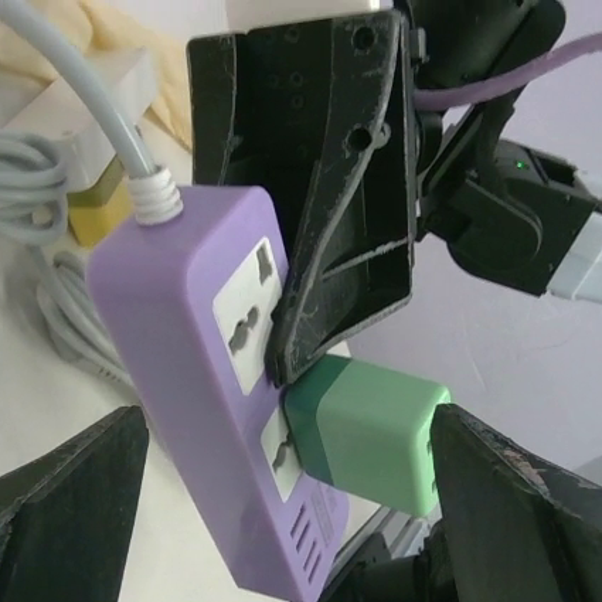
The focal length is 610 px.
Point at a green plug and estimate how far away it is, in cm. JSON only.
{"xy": [359, 404], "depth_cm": 17.8}
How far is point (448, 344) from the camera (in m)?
0.817
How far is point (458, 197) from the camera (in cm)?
28.7
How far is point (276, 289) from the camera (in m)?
0.180
